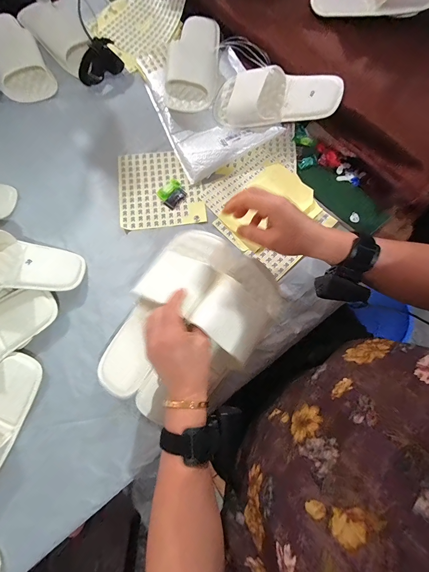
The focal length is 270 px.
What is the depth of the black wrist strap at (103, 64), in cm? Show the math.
Edges: (79, 78), (119, 58)
Physical size across the view ≈ 9.9 cm
Size in the image = √((119 − 79)² + (78 − 58)²) = 45 px
Depth = focal length × physical size / size in the image = 270 × 9.9 / 45 = 59.4 cm
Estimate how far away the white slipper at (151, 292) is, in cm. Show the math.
Edges: (213, 234), (102, 386)
Physical size across the view ≈ 28.1 cm
Size in the image = √((213 − 102)² + (386 − 234)²) = 188 px
Depth = focal length × physical size / size in the image = 270 × 28.1 / 188 = 40.4 cm
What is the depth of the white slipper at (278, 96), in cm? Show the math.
Edges: (213, 104), (344, 87)
Physical size across the view ≈ 24.2 cm
Size in the image = √((344 − 213)² + (104 − 87)²) = 132 px
Depth = focal length × physical size / size in the image = 270 × 24.2 / 132 = 49.5 cm
